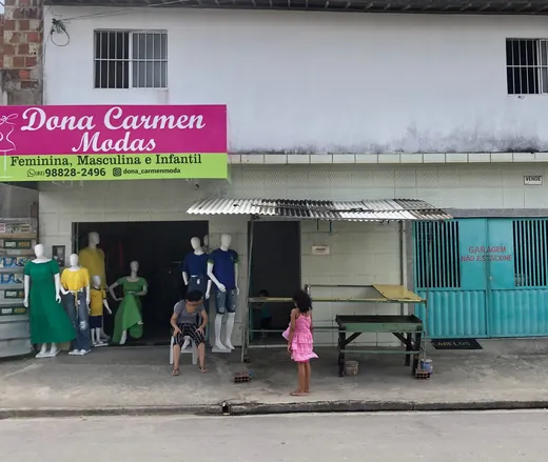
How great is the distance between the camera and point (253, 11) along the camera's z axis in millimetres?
9750

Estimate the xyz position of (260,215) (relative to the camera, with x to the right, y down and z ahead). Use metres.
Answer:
(-0.19, -0.23, 7.92)

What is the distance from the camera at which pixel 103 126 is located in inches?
320

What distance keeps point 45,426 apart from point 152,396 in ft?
4.55

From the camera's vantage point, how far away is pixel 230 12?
9742 millimetres

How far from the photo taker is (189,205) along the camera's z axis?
386 inches

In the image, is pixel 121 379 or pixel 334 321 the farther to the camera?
pixel 334 321

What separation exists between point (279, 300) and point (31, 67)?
6.12 m

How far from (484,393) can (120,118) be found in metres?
6.38

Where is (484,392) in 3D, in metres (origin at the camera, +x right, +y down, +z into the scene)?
(2.79, 2.14, 7.46)

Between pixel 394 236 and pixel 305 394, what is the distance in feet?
12.3

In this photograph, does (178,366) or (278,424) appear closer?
(278,424)

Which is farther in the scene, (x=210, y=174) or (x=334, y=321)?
(x=334, y=321)

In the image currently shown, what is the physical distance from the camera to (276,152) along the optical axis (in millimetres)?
9717

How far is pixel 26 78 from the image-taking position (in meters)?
9.73

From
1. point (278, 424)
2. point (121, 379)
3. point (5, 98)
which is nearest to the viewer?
point (278, 424)

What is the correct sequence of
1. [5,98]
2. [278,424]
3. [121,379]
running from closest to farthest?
[278,424], [121,379], [5,98]

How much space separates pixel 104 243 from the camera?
38.1ft

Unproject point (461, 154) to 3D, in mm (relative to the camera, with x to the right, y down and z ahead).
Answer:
(3289, -1355, 9659)

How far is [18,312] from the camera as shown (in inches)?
357

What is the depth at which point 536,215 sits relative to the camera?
10019mm

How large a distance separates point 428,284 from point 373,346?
150 centimetres

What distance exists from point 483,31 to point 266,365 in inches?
280
